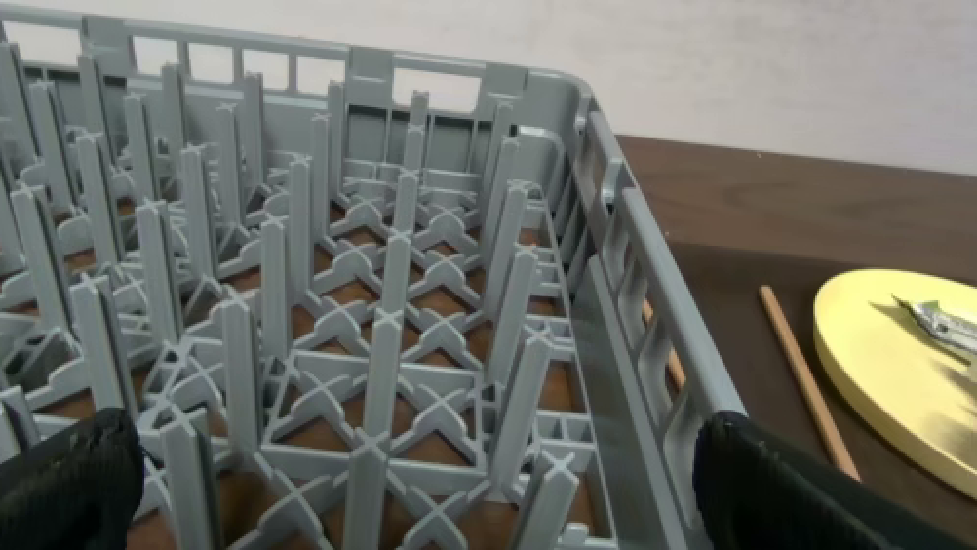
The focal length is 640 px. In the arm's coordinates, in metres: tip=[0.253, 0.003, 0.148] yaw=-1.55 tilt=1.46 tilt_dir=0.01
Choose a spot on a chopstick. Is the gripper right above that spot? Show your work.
Chopstick: at (812, 396)
Spot straight below the gripper: below the image
Gap right in the image ≈ 0.228 m
Gap up in the image ≈ 0.166 m
Image right, in the arm's axes = (cos(yaw), sin(yaw)) = (cos(-1.55), sin(-1.55)) = (0.021, -1.000)
Image up, in the arm's axes = (-sin(yaw), cos(yaw)) = (1.000, 0.021)
Move = gap right · image right + gap up · image up = 0.228 · (0.021, -1.000) + 0.166 · (1.000, 0.021) = (0.171, -0.225) m
Target = tip + move = (0.253, 0.003) + (0.171, -0.225) = (0.424, -0.222) m
Distance to move = √(0.171² + (-0.225)²) = 0.283 m
Lined up (within 0.02 m)? 0.283 ≥ 0.02, so no
